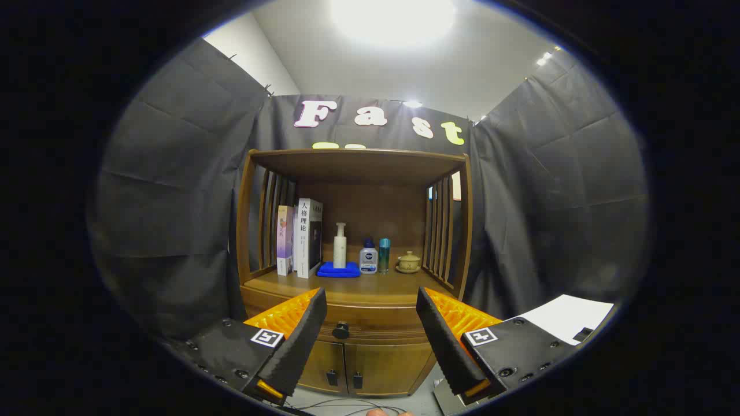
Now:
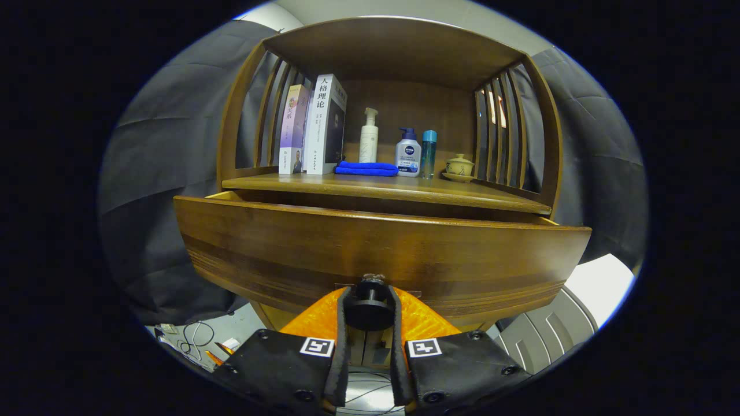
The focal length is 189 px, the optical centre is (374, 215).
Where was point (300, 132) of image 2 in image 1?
[290, 245]
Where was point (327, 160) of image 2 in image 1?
[311, 266]
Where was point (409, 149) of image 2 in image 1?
[368, 255]
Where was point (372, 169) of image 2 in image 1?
[342, 273]
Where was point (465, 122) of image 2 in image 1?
[416, 220]
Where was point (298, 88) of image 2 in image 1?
[285, 209]
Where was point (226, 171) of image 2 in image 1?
[244, 274]
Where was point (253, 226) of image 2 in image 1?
hidden
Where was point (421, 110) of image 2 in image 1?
[380, 213]
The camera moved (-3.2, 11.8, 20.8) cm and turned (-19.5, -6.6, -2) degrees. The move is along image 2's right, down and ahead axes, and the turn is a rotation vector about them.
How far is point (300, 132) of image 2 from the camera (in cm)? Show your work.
Same point in image 1: (290, 245)
Lens distortion: too large to triangulate
Depth by eye ≈ 35.6 cm
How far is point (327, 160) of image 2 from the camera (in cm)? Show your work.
Same point in image 1: (311, 266)
Lens distortion: too large to triangulate
Depth by eye ≈ 38.3 cm
